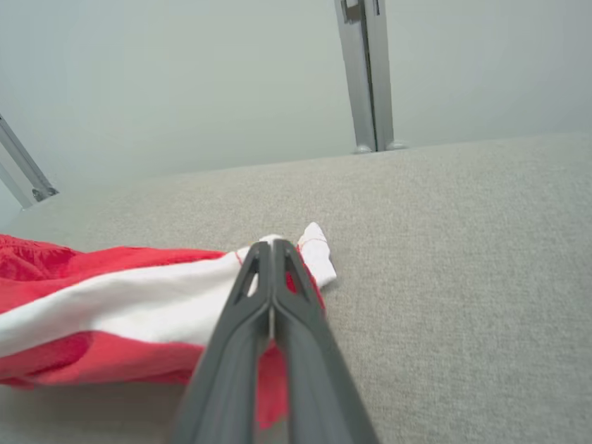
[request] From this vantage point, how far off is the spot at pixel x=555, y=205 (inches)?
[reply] 10.8in
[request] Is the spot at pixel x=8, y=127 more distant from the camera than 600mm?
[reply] yes
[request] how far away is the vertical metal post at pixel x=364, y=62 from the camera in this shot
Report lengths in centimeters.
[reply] 62.4cm
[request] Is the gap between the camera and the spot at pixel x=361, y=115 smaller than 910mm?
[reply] yes
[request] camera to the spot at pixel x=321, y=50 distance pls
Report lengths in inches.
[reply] 24.6in
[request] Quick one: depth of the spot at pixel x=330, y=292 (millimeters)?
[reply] 248mm
